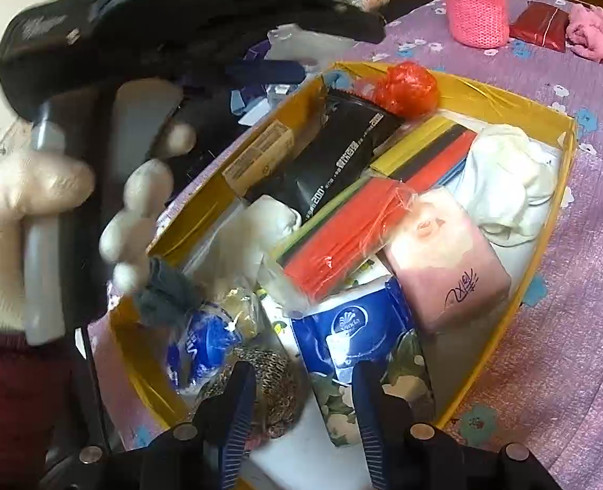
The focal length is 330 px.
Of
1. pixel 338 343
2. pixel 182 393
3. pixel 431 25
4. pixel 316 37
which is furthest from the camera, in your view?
pixel 316 37

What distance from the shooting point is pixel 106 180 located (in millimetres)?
106

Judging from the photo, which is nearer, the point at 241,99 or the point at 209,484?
the point at 209,484

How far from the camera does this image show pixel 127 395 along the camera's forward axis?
0.727 feet

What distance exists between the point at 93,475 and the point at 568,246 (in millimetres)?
253

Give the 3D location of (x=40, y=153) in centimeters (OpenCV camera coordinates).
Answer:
(-9.1, -3.6, 8.5)

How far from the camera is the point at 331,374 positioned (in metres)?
0.137

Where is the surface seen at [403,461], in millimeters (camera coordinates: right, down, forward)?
(24, 48, 60)

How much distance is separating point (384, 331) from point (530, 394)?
0.301 feet

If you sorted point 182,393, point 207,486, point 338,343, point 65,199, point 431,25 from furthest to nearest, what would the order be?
point 431,25, point 182,393, point 338,343, point 65,199, point 207,486

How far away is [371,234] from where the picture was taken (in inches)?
6.37

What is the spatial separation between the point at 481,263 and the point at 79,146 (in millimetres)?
186

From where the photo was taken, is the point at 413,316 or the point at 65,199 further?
the point at 413,316

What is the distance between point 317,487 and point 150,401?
111 millimetres

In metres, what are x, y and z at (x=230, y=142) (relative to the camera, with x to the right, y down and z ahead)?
(-0.227, -0.339, 1.014)

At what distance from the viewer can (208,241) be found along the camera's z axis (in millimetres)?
274

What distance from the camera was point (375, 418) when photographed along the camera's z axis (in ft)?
0.248

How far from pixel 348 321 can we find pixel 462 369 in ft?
0.232

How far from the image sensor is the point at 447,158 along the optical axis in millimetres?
202

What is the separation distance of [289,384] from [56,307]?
0.116 m

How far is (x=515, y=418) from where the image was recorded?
12.2cm

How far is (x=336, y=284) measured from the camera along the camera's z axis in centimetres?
15.5
